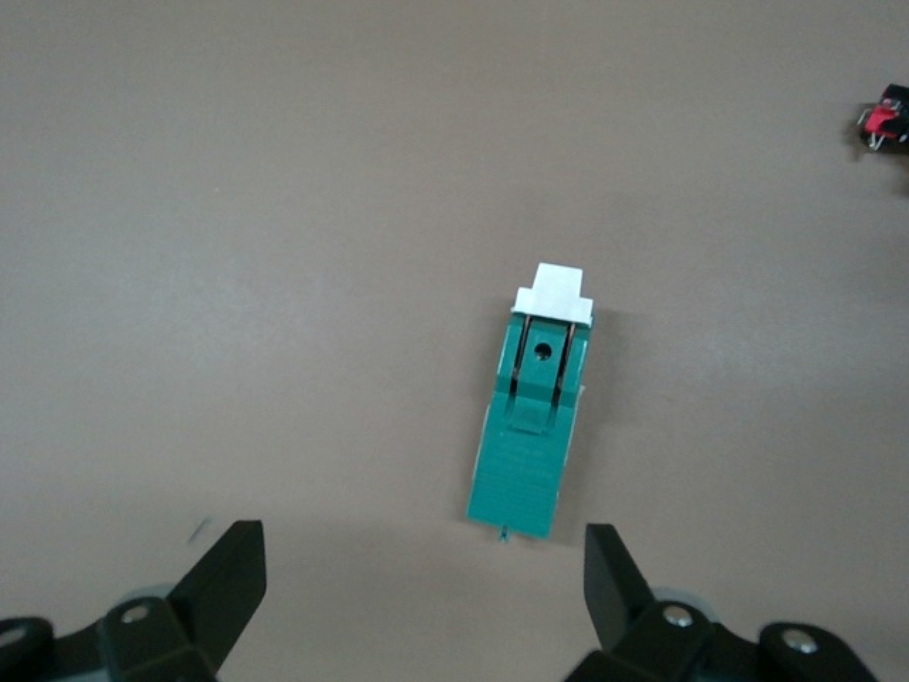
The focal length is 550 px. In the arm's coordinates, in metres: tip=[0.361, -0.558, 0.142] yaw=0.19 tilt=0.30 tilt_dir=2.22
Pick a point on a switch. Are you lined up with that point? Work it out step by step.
Switch: at (533, 425)
Where the gripper would land: (472, 510)
Gap right in the image ≈ 0.033 m
Gap up in the image ≈ 0.041 m
Image right, in the arm's axes = (cos(yaw), sin(yaw)) = (cos(0.19), sin(0.19)) = (0.982, 0.189)
Image up, in the arm's axes = (-sin(yaw), cos(yaw)) = (-0.189, 0.982)
Move = gap right × image right + gap up × image up = 0.033 × (0.982, 0.189) + 0.041 × (-0.189, 0.982) = (0.025, 0.046) m
Target = tip + move = (0.361, -0.558) + (0.025, 0.046) = (0.386, -0.512) m
Length of the move = √(0.025² + 0.046²) = 0.052 m
Lined up (within 0.02 m)? 0.052 ≥ 0.02, so no
